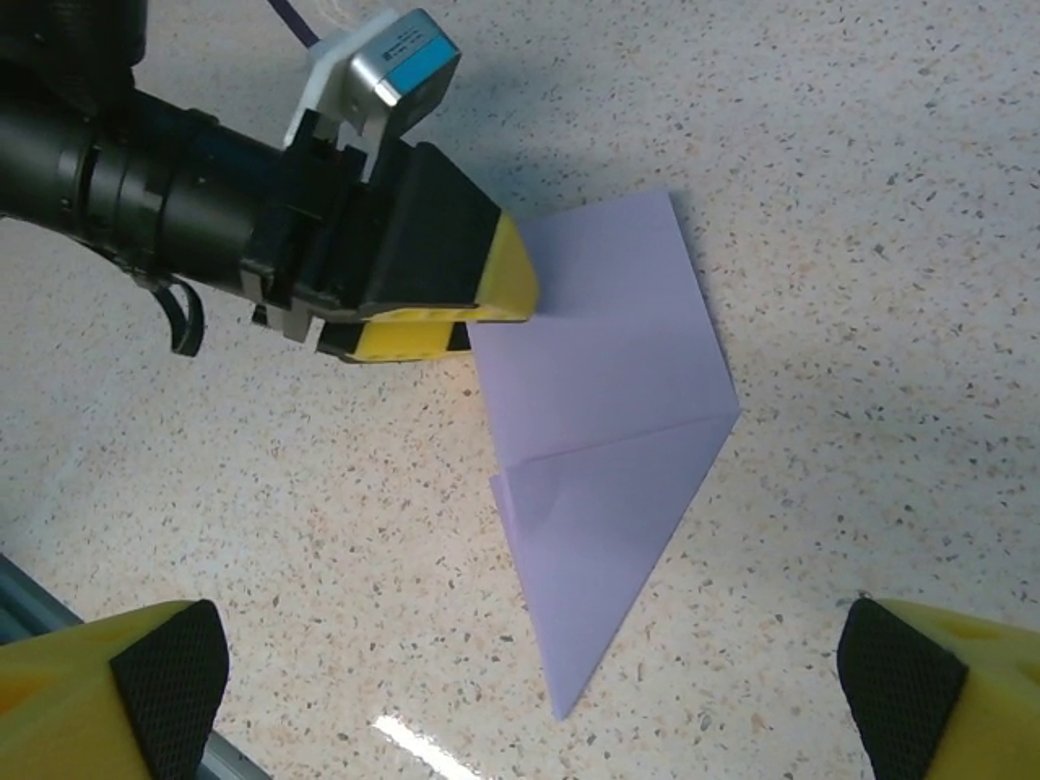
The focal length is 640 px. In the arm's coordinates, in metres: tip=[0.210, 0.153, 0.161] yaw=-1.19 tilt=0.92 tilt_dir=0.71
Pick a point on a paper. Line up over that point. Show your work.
Paper: at (611, 398)
Spot straight below the gripper: (706, 648)
Offset right in the image ≈ -0.028 m
Offset up in the image ≈ 0.100 m
Image right, in the arm's axes = (cos(yaw), sin(yaw)) = (cos(-1.19), sin(-1.19)) = (0.372, -0.928)
Image up, in the arm's axes = (-sin(yaw), cos(yaw)) = (0.928, 0.372)
Move = offset right × image right + offset up × image up = -0.028 × (0.372, -0.928) + 0.100 × (0.928, 0.372) = (0.082, 0.063) m
New position = tip + move = (0.210, 0.153) + (0.082, 0.063) = (0.292, 0.216) m
Length of the move = √(0.082² + 0.063²) = 0.103 m
Lined up already (within 0.02 m)? 0.103 ≥ 0.02, so no
